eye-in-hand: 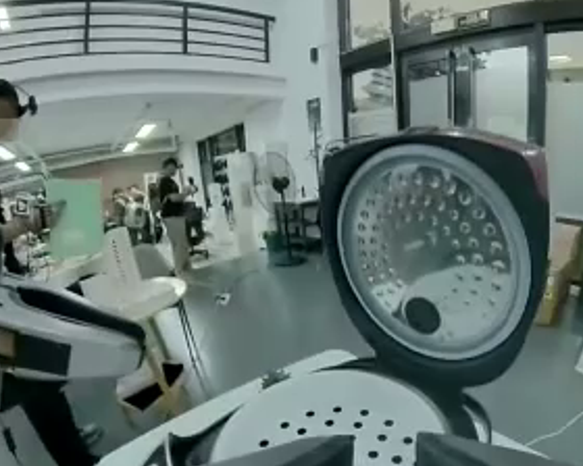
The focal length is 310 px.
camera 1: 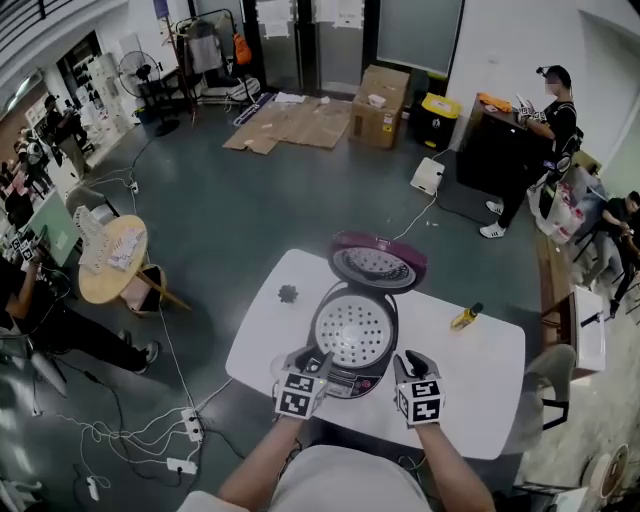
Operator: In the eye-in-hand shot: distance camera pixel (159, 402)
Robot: ~1348 mm
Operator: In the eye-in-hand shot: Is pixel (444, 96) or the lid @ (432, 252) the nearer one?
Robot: the lid @ (432, 252)
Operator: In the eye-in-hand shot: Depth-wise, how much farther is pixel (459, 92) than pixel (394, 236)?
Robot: ~2514 mm
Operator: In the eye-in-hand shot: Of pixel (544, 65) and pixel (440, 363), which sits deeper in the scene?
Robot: pixel (544, 65)
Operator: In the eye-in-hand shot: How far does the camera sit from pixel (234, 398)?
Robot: ~575 mm
